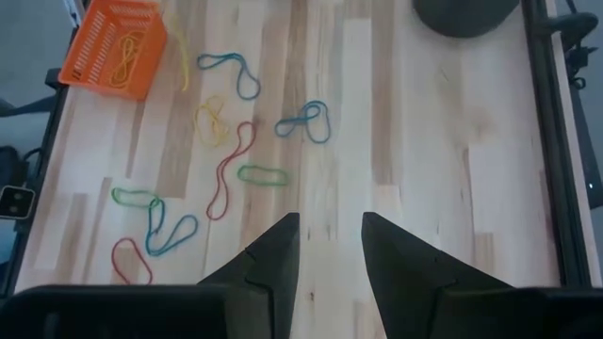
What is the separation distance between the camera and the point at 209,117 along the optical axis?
46.5 cm

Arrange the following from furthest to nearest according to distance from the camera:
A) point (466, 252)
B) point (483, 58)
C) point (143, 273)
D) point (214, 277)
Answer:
point (483, 58) > point (143, 273) > point (466, 252) > point (214, 277)

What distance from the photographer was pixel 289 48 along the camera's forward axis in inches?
18.96

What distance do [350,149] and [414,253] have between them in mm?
365

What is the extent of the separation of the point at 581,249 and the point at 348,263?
27.6 centimetres

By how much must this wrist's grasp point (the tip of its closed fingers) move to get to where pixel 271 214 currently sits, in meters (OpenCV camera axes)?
(-0.053, 0.039, 0.311)

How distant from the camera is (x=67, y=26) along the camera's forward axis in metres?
0.626

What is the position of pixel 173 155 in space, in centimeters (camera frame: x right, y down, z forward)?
(-19.2, -2.4, 45.5)

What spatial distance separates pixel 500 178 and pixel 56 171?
647mm

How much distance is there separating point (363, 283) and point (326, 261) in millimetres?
54

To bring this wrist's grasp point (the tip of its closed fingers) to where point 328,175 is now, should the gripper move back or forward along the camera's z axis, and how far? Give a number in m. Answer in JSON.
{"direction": "forward", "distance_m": 0.316}

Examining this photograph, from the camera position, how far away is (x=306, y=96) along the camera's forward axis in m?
0.459

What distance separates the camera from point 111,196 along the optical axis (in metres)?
0.449

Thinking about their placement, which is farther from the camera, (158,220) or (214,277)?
(158,220)

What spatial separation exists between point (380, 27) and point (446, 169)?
0.797 feet

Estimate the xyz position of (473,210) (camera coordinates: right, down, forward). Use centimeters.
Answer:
(22.2, 5.0, 39.5)

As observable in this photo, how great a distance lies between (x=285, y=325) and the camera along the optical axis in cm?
7.5

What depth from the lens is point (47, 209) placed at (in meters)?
0.453

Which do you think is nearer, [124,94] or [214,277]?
[214,277]

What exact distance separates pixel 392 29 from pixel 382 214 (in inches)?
11.30

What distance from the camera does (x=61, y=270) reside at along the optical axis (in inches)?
16.86

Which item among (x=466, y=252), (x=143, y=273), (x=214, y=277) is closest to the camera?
(x=214, y=277)

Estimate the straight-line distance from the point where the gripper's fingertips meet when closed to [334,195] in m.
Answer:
0.311

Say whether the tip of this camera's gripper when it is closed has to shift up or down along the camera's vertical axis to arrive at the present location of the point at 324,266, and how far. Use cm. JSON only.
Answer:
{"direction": "down", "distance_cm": 10.4}

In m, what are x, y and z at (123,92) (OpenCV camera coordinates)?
(-0.260, -0.116, 0.442)

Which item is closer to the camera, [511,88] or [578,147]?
[578,147]

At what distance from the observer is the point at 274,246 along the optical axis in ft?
0.252
